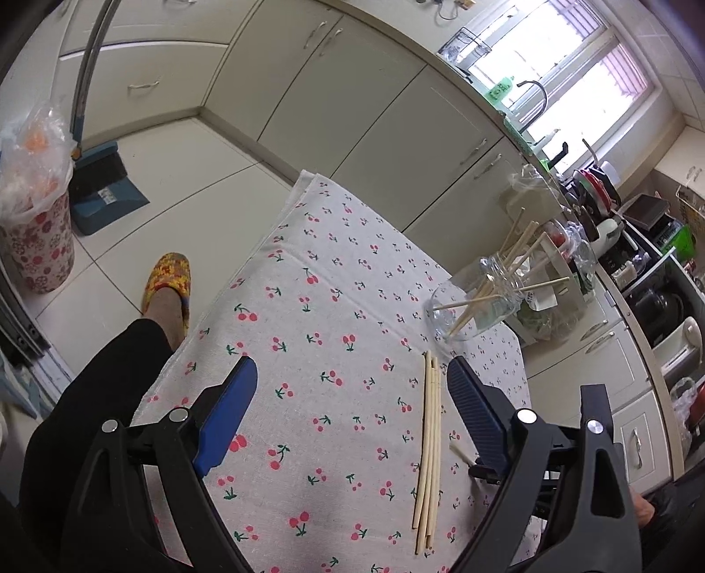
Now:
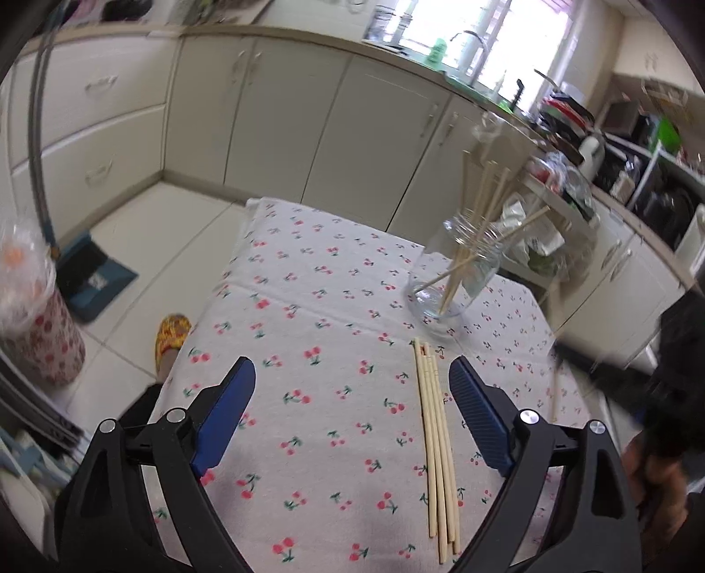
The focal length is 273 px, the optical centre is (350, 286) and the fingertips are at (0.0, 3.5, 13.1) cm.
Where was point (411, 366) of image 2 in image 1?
[421, 374]
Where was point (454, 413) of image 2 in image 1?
[445, 424]
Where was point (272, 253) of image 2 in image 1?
[324, 232]
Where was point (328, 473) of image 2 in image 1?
[348, 454]
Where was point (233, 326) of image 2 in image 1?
[283, 294]
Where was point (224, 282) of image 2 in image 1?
[277, 246]
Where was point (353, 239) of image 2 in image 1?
[391, 243]
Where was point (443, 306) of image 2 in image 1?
[455, 330]
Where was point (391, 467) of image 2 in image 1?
[395, 459]
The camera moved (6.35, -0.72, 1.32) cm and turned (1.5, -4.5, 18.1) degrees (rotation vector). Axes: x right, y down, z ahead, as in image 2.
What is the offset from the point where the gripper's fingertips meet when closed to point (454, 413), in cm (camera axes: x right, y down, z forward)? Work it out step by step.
Same point in image 1: (445, 424)
Lens distortion: too large to triangulate
Depth ≈ 22.0 cm
Right of the camera ≈ 9.6 cm
Down from the camera ≈ 11.8 cm
From the fingertips = (right, down, depth) − fingertips = (9.6, 11.8, 22.0) − (0.0, 3.5, 13.1) = (9.6, 8.3, 8.9) cm
If I closed now, would that point be between the fingertips? no
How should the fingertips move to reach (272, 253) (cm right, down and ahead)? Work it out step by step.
Same point in image 1: (324, 232)
Lens distortion: small
Corrected for the turn = (324, 232) rotated by (-1.5, 4.5, -18.1) degrees = (331, 247)
Disparity in x = 331 − 272 = 59 px
Pixels from centre = 331 − 350 = -19 px
Depth = (focal length × move right − pixels from centre × move ahead) ÷ disparity = (273 × 6.35 − (-19) × 1.32) ÷ 59 = (1733.55 − (-25.08)) ÷ 59 = 1758.63 ÷ 59 = 29.8 cm
Right of the camera ≈ -8.8 cm
Down from the camera ≈ -3.8 cm
From the fingertips = (right, down, depth) − fingertips = (-8.8, -3.8, 29.8) − (0.0, 3.5, 13.1) = (-8.8, -7.3, 16.7) cm
If I closed now, would that point be between the fingertips? no
